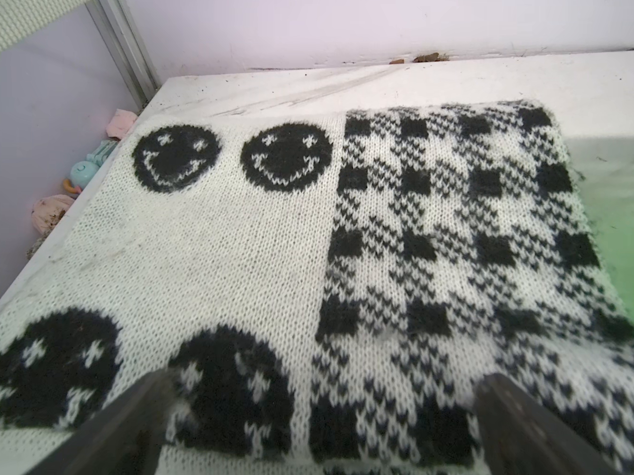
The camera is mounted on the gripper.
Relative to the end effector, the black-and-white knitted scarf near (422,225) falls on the right.
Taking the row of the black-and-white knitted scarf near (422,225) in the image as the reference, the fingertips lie below it.
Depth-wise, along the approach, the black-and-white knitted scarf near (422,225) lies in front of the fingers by 89 mm.
